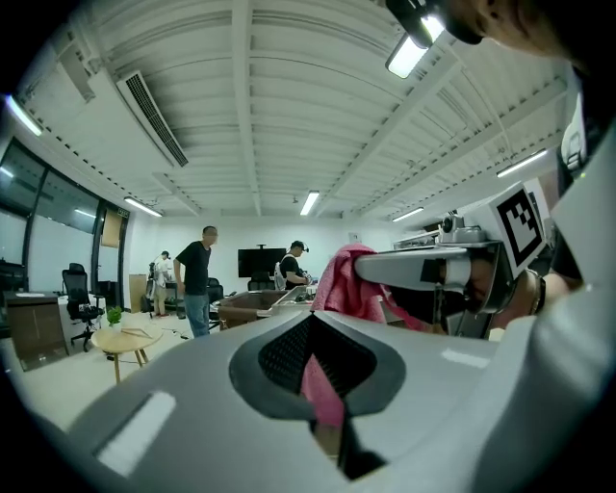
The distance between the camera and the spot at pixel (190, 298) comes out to 135.8 centimeters.
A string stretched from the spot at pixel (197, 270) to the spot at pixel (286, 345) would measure 189.7 centimeters.
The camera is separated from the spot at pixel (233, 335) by 6.6 centimeters.
